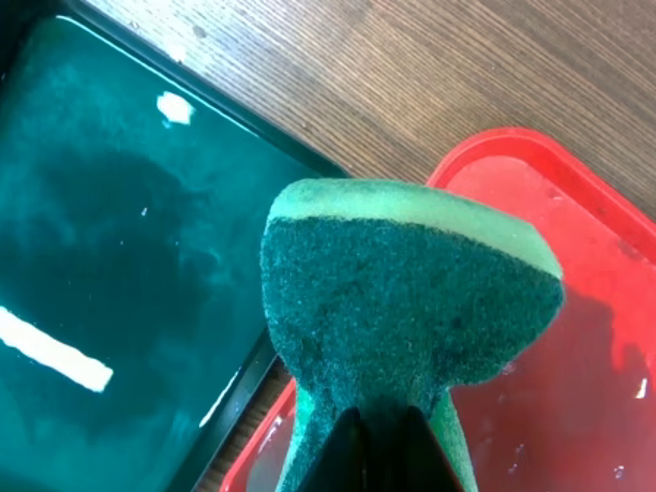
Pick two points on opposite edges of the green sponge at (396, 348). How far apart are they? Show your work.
Actual size ≈ 5.4 cm
Endpoints: (279, 351), (526, 345)
Size in pixels = √((526 − 279)² + (351 − 345)²) = 247 px
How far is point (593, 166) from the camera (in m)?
0.281
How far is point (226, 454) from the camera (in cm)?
27.9
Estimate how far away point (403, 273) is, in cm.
9.3
